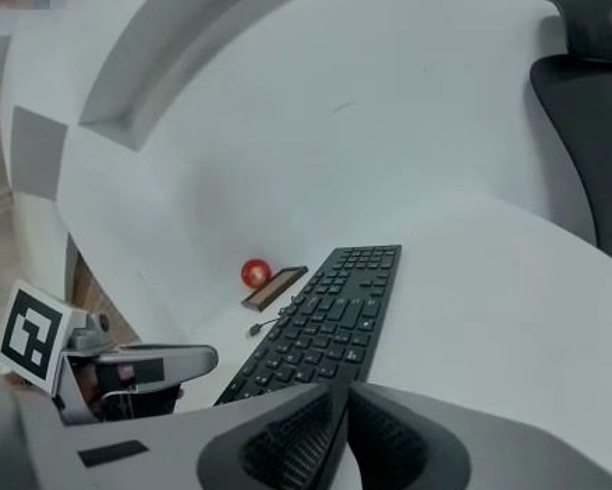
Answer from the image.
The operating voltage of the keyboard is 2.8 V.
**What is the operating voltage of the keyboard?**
2.8 V

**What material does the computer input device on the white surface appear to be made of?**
It appears to be made of plastic.

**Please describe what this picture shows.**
A wide-angle view shows a gripper's fingers at a black keyboard on a white surface, with a red ball-like object and a small brown rectangular object nearby, a second gripper-like device bearing a black-and-white marker on the left, and part of a black chair at the upper right.

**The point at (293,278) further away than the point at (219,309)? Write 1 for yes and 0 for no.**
0

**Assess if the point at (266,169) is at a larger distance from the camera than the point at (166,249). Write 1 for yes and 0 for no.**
0

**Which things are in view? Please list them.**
Keyboard, red round object, brown rectangular object, small cable, grippers, square marker, black chair

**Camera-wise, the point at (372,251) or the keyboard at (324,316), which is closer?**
keyboard at (324,316)

